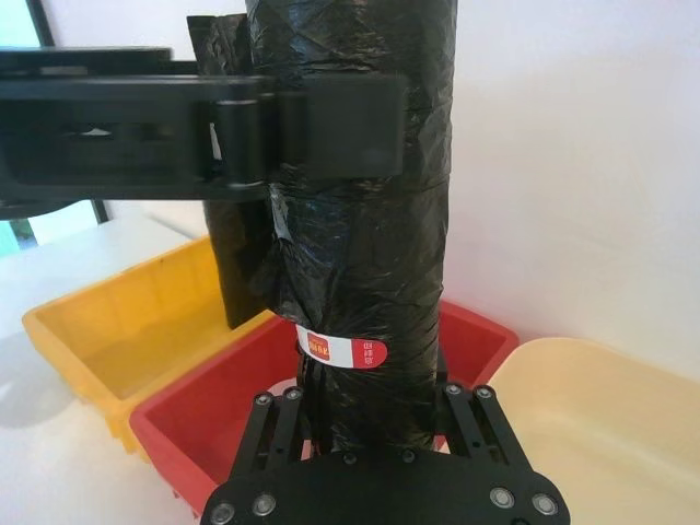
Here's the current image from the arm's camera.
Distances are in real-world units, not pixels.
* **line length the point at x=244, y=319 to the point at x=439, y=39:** 37.1 cm
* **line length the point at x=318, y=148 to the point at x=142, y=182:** 3.4 cm
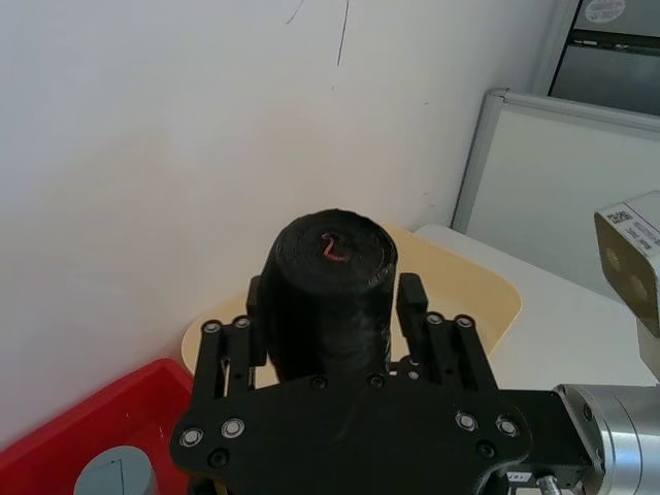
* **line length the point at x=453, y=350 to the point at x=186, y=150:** 29.6 cm
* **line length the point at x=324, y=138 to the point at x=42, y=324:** 34.4 cm
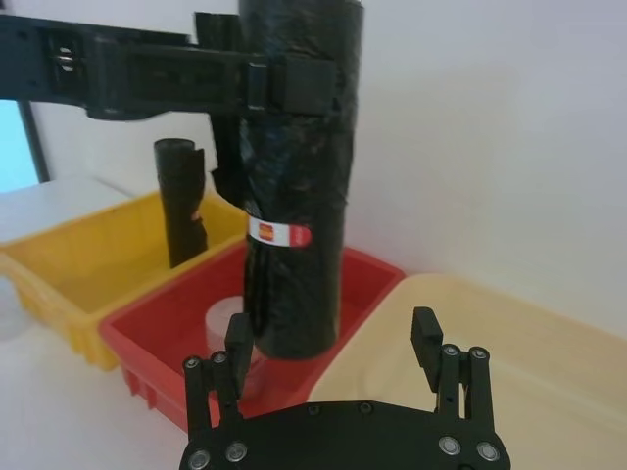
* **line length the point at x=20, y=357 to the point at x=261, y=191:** 34.1 cm
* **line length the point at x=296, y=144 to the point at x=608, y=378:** 37.1 cm
